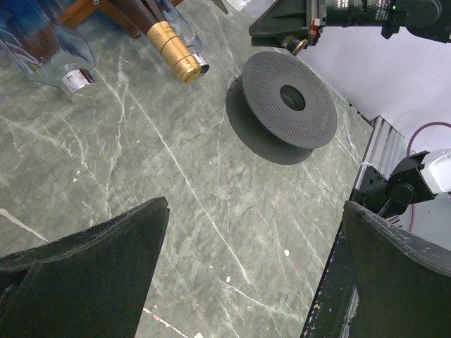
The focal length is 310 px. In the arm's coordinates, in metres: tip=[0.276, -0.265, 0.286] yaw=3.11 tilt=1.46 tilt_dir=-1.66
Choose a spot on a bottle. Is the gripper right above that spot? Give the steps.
Bottle: at (48, 49)
Spot straight below the gripper: (147, 291)
Offset right in the image ≈ -0.166 m
Offset up in the image ≈ 0.212 m
Image right, in the arm's axes = (cos(yaw), sin(yaw)) = (cos(3.11), sin(3.11)) = (-1.000, 0.032)
Image up, in the arm's axes = (-sin(yaw), cos(yaw)) = (-0.032, -1.000)
Move = offset right × image right + offset up × image up = -0.166 × (-1.000, 0.032) + 0.212 × (-0.032, -1.000) = (0.159, -0.217) m
Goal = tip + move = (0.276, -0.265) + (0.159, -0.217) = (0.435, -0.482) m
Length of the move = √(0.159² + (-0.217)²) = 0.269 m
Lined up (within 0.02 m)? 0.269 ≥ 0.02, so no
